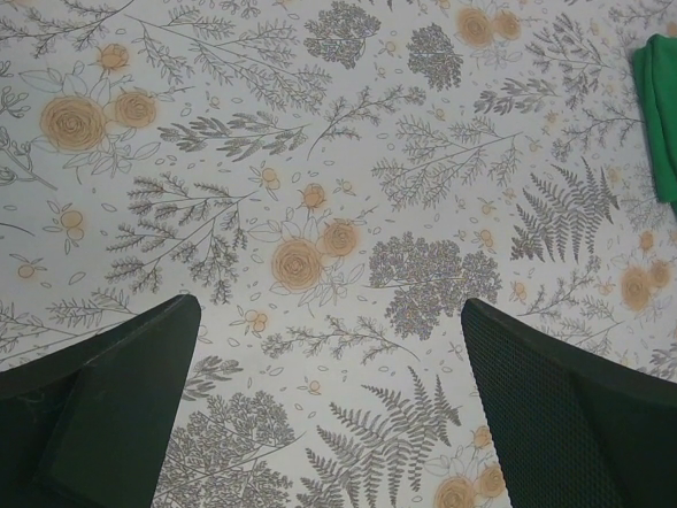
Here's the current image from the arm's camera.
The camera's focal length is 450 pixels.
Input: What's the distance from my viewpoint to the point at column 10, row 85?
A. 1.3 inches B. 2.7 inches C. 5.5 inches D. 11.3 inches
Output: D.
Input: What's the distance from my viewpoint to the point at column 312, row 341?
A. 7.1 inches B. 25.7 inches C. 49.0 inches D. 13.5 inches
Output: D.
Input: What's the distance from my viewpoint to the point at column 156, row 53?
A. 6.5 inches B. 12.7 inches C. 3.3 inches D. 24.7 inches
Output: B.
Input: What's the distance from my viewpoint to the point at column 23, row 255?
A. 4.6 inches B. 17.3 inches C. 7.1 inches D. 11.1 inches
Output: D.
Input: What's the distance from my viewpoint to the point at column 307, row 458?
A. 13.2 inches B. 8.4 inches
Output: A.
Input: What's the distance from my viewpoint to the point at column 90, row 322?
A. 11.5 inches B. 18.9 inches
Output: A.
